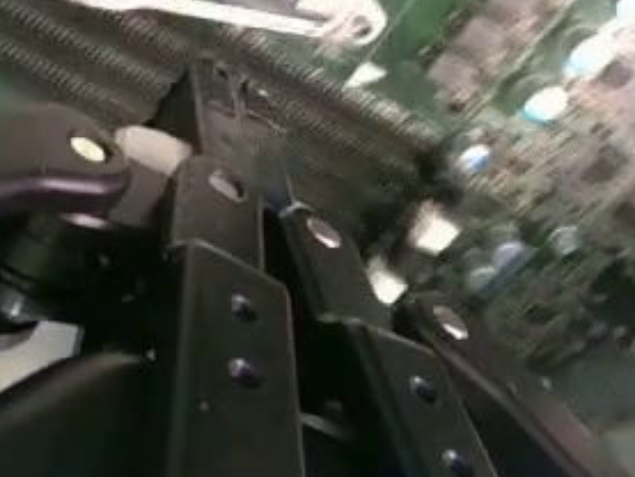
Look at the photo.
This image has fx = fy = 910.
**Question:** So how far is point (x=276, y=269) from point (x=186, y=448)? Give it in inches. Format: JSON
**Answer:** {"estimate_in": 2.0}

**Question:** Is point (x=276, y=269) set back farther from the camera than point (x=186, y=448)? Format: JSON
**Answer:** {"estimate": true}

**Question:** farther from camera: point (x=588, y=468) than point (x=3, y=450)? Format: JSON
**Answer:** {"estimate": true}

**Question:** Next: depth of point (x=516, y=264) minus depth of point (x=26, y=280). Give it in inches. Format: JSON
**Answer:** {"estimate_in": 5.9}

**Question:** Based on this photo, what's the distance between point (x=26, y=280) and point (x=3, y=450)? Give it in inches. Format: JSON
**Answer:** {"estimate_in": 1.5}

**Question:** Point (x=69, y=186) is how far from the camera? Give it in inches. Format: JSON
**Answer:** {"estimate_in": 3.9}

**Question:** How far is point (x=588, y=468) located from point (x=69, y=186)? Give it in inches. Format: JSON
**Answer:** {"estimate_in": 2.6}

